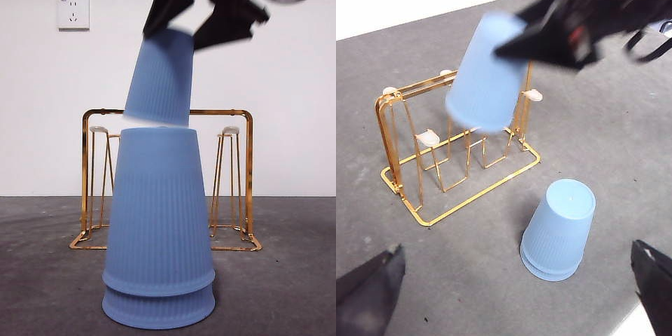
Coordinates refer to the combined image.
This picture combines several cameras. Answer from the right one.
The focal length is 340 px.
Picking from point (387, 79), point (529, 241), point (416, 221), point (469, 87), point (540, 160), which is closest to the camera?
point (469, 87)

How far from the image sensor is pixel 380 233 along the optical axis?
0.476 metres

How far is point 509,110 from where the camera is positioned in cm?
34.4

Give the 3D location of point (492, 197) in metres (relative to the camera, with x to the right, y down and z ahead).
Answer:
(-0.017, 0.046, 0.532)

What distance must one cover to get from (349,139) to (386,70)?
208 mm

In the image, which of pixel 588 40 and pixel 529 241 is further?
pixel 529 241

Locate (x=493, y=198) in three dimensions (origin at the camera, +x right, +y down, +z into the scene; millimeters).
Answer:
(-16, 47, 531)

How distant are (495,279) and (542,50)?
0.293m

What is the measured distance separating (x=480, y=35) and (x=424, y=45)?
551 mm

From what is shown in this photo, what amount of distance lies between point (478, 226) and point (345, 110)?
0.340m

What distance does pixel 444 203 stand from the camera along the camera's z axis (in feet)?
1.697

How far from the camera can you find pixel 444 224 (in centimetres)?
49.4

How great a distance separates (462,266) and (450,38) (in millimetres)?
587

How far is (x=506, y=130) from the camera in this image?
635mm

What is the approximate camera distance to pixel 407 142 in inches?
23.41

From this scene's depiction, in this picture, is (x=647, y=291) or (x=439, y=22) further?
(x=439, y=22)

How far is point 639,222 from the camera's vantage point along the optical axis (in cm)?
52.4

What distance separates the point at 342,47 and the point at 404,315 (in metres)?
0.608

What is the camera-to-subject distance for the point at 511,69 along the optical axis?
312 mm

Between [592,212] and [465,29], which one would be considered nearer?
[592,212]

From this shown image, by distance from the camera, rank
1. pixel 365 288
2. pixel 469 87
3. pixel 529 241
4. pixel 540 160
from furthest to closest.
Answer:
1. pixel 540 160
2. pixel 529 241
3. pixel 469 87
4. pixel 365 288

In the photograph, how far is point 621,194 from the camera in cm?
55.9

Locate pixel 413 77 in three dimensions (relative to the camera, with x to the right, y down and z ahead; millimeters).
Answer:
(-187, -187, 720)
